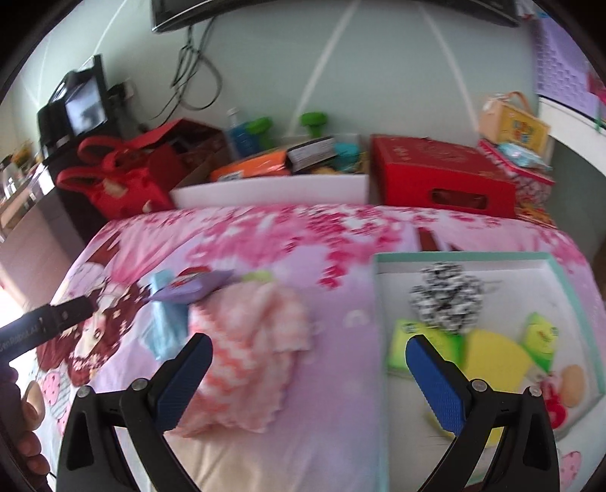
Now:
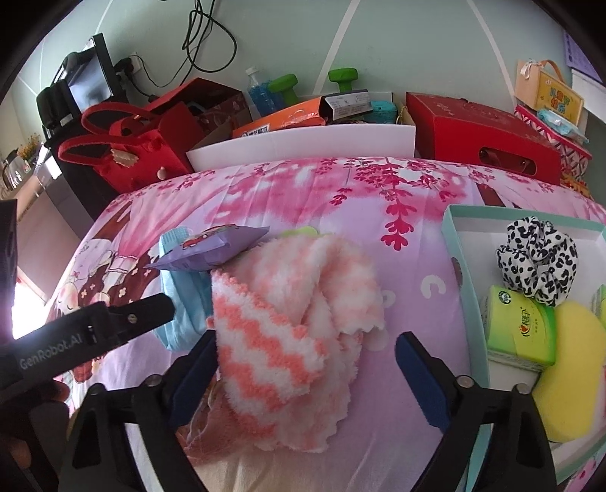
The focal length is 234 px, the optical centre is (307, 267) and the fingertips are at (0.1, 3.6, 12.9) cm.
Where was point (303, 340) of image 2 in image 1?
[243, 351]
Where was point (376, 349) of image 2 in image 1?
[306, 363]
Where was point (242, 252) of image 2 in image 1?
[213, 291]
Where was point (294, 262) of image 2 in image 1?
[245, 301]
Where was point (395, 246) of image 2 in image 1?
[331, 287]
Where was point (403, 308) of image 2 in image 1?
[330, 334]
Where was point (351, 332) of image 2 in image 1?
[282, 350]
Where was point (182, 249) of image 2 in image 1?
[171, 289]
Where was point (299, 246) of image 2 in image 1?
[251, 290]
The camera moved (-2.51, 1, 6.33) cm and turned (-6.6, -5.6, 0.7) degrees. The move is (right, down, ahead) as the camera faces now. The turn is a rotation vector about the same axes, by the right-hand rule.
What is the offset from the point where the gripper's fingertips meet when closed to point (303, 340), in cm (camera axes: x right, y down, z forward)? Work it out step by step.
In image 1: (243, 351)
Lens distortion: too large to triangulate
Depth ≈ 8.8 cm
Right of the camera ≈ -0.1 cm
Down from the camera ≈ 2.9 cm
From the fingertips = (right, down, depth) - fingertips = (-0.1, 2.9, 8.8) - (0.1, 3.6, 12.9) = (-0.2, -0.7, -4.1) cm
Would closing now pinch that exact spot? no
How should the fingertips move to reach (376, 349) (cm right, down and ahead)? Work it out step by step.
In image 1: (306, 363)
Lens distortion: too large to triangulate
Depth ≈ 13.8 cm
Right of the camera ≈ 4.4 cm
Down from the camera ≈ 5.3 cm
From the fingertips = (right, down, depth) - fingertips = (4.4, 5.3, 13.8) - (0.1, 3.6, 12.9) = (4.3, 1.7, 0.9) cm
Would closing now pinch that exact spot? maybe
